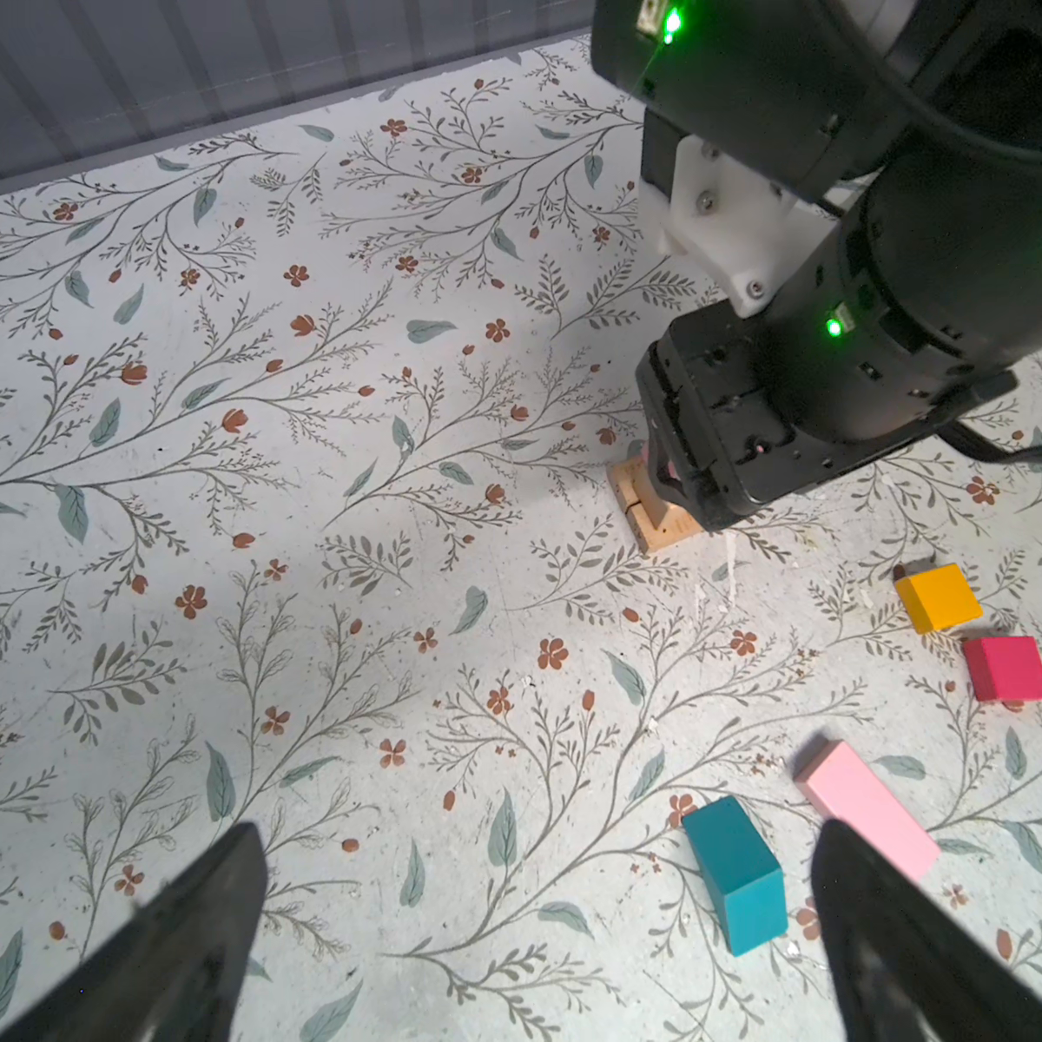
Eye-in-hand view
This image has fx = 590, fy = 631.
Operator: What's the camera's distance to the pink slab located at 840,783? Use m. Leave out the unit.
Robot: 0.283
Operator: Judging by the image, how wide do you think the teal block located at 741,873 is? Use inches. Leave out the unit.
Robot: 1.3
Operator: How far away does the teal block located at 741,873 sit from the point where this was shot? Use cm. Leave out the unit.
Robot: 25.9
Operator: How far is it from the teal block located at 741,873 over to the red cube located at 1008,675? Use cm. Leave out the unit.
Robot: 17.6
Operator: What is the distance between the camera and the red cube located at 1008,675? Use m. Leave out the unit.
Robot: 0.304
